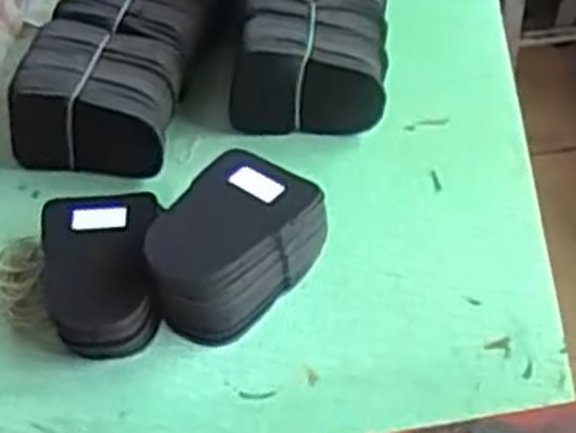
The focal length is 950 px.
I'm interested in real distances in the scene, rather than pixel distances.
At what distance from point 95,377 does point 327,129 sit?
0.320 m

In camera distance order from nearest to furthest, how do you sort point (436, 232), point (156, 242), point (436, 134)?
point (156, 242)
point (436, 232)
point (436, 134)

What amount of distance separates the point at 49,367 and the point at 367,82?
370 mm

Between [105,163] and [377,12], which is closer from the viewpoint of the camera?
[105,163]

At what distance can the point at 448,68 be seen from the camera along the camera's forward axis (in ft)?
3.289

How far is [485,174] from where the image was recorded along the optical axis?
845 mm

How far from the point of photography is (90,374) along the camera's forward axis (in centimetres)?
69.0

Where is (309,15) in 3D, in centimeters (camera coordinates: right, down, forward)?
(2.1, -19.0, 88.4)

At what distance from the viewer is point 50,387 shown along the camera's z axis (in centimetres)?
67.8

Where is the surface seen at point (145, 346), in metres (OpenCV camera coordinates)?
(-0.105, 0.096, 0.705)

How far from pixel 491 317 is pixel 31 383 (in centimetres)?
34.4

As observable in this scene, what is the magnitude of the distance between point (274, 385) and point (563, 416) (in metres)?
0.205

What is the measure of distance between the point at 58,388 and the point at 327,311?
0.208 metres

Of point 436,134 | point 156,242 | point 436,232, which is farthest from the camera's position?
point 436,134

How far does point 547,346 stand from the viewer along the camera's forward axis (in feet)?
2.322

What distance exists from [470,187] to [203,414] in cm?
31.6

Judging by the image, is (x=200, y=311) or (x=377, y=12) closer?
(x=200, y=311)

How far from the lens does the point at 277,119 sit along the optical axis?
869 mm

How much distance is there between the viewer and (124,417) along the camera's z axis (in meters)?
0.665

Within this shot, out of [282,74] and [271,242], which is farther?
[282,74]

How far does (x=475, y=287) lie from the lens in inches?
29.70

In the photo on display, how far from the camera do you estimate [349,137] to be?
0.870 m

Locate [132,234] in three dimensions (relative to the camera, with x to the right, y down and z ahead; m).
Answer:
(-0.120, 0.013, 0.727)
